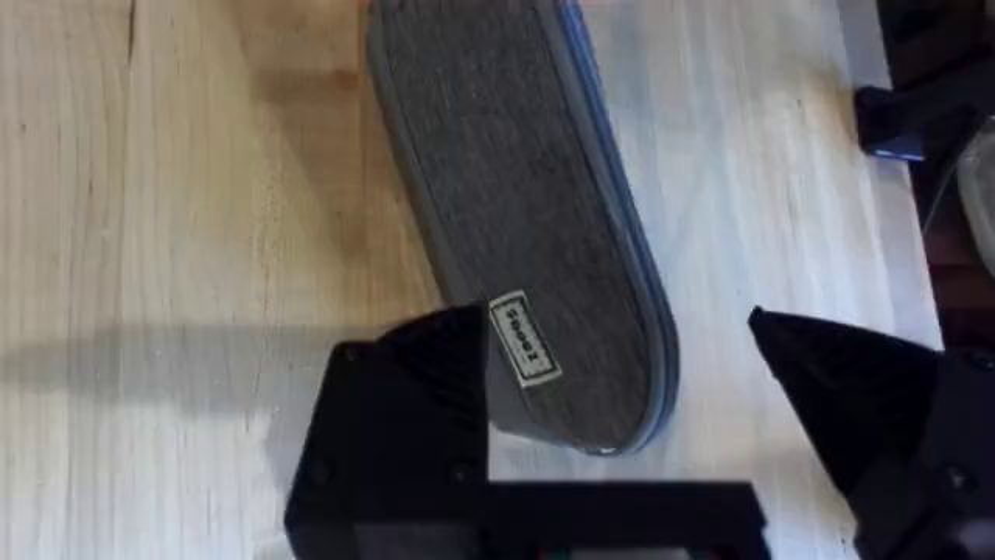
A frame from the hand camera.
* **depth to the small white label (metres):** 0.221
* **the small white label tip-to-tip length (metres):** 0.038
